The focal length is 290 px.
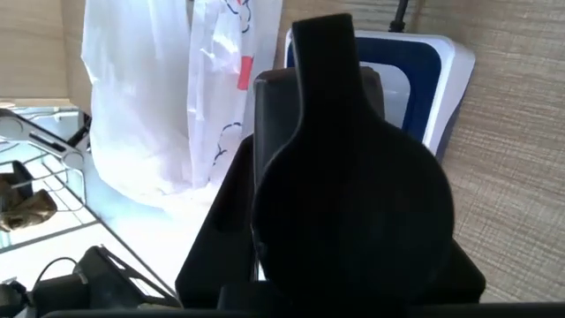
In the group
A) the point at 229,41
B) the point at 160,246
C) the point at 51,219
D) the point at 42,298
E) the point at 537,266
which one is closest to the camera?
the point at 537,266

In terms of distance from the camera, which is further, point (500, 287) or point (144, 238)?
point (144, 238)

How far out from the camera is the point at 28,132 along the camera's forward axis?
4.961ft

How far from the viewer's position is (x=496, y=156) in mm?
160

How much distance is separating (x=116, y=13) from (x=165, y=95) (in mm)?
96

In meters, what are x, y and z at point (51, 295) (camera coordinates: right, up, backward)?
(-0.360, -0.215, -0.447)

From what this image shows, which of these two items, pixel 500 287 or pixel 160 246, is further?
pixel 160 246

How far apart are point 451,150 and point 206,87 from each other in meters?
0.178

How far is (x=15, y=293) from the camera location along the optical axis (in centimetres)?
42.3

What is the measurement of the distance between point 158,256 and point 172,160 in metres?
1.937

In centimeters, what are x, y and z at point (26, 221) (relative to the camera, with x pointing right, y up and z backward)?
(-218.1, -53.8, -243.9)

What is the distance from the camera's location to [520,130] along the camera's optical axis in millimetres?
153

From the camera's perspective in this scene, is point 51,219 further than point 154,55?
Yes

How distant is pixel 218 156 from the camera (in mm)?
258

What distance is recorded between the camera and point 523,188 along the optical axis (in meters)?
0.155

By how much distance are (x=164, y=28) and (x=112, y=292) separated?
0.419 meters

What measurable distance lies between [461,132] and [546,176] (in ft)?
0.148

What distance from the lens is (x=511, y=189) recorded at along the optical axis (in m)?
0.158

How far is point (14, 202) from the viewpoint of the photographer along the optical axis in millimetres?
2456

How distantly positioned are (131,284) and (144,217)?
5.748 ft

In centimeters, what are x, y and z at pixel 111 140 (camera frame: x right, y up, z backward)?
(-18.5, 1.9, -31.3)

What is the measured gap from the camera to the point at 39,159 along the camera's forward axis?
9.514 feet

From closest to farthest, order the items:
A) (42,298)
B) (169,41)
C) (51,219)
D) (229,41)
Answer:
(229,41), (169,41), (42,298), (51,219)
